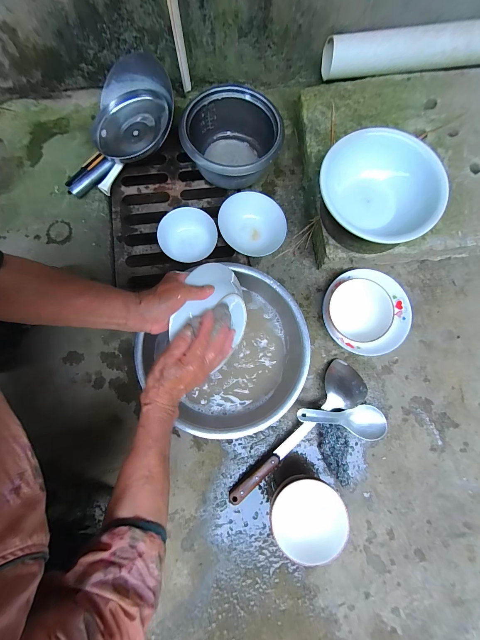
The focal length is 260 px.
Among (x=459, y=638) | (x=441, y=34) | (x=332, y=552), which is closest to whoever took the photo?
(x=332, y=552)

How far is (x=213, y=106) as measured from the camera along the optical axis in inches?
23.47

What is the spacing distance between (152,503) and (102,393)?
321 millimetres

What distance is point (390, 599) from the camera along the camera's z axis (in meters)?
0.49

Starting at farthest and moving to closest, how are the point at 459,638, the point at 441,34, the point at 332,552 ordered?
the point at 441,34 > the point at 459,638 > the point at 332,552

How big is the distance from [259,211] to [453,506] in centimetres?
73.7

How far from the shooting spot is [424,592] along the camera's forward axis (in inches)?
19.28

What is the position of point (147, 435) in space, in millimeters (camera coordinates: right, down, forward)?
(-113, 141, 318)

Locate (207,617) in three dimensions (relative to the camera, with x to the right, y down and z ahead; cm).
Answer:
(-5.9, 54.3, 47.4)

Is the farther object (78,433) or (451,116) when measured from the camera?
(451,116)

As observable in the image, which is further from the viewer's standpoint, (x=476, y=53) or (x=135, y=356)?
(x=476, y=53)

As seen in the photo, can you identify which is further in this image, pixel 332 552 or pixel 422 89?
pixel 422 89

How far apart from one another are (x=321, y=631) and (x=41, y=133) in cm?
125.2

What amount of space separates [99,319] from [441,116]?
85.3 cm

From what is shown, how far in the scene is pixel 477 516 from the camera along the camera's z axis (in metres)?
0.52

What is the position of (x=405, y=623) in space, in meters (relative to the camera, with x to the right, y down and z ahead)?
(0.307, 0.564, 0.482)

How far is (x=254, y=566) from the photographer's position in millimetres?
489

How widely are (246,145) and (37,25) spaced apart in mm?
497

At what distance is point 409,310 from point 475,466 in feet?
1.14

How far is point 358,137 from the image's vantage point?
1.580 feet

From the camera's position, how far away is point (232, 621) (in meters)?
0.47

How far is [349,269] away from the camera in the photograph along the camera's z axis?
580 millimetres

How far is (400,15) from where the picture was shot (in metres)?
0.57
